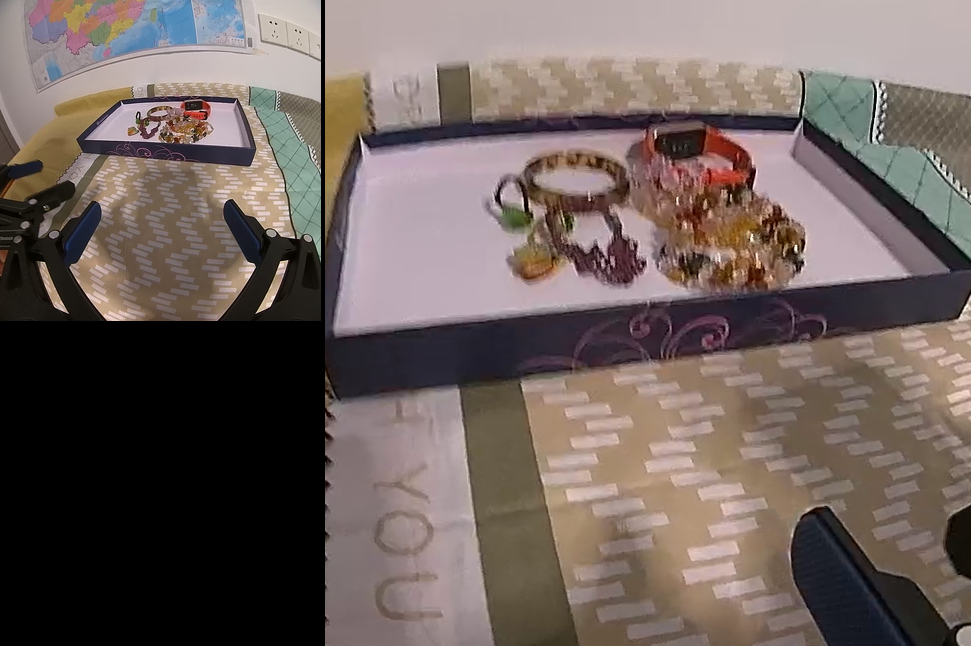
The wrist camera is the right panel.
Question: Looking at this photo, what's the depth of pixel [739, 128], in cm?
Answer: 38.2 cm

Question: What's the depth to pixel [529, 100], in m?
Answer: 0.396 m

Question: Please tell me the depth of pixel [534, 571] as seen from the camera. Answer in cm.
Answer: 15.6 cm

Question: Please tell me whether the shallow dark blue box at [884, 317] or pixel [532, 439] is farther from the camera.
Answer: the shallow dark blue box at [884, 317]

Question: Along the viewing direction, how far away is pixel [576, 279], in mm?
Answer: 262 mm

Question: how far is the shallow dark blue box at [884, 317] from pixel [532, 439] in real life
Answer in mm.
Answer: 168 mm

